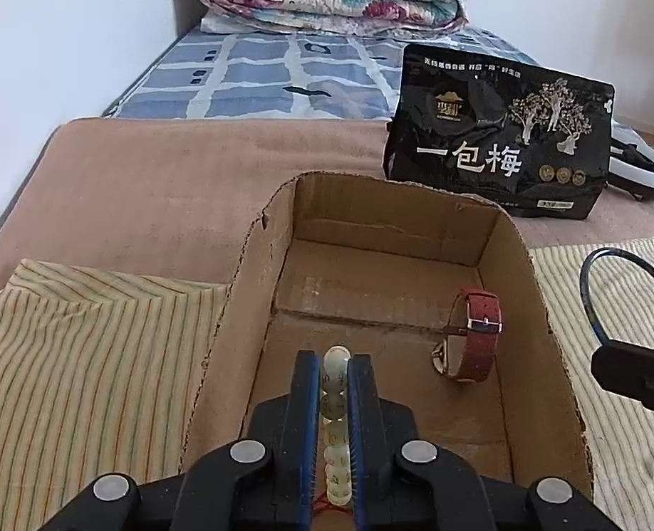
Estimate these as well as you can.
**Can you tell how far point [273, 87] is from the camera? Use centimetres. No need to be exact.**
66

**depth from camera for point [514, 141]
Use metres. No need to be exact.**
0.39

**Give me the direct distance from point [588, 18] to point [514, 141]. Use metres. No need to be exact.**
1.65

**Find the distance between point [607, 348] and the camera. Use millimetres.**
124

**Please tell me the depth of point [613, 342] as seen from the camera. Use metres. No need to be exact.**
0.12

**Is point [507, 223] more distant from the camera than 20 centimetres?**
Yes.

